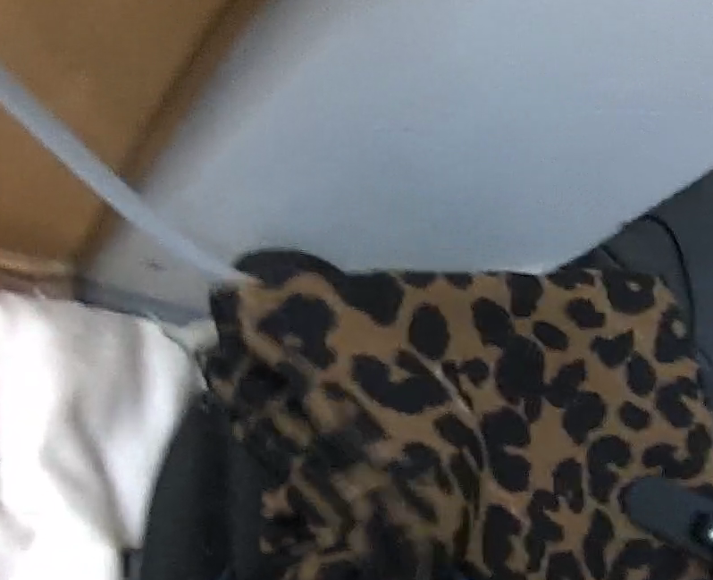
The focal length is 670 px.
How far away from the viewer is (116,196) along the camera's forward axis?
0.607ft

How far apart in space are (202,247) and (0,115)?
0.323ft

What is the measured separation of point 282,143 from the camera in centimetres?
22.7

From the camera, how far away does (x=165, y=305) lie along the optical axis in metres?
0.259

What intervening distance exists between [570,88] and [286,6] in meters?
0.109

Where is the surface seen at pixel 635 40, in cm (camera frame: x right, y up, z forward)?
(10.0, 9.5, 21.4)

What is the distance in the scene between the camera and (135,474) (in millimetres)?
188

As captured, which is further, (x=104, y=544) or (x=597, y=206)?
(x=597, y=206)

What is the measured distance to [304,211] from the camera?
0.255 metres

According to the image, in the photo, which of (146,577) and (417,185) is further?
(417,185)

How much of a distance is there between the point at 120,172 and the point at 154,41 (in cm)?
5.3

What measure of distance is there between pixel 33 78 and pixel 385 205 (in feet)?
0.471

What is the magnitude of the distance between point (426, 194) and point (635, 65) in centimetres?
9.8

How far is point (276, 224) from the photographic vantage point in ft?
0.840

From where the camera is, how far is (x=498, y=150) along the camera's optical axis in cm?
25.1

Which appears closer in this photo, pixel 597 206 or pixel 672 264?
pixel 597 206

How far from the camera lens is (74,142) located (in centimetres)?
17.0

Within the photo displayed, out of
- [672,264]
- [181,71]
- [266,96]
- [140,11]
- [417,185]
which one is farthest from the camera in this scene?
[672,264]

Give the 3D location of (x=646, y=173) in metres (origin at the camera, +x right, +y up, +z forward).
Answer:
(0.129, 0.057, 0.275)

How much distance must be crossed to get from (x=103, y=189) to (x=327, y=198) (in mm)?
94

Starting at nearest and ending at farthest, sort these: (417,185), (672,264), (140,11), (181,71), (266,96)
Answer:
(140,11), (181,71), (266,96), (417,185), (672,264)

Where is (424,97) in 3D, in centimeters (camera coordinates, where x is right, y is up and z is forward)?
(2.4, 6.8, 22.3)

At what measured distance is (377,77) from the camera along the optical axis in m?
0.213
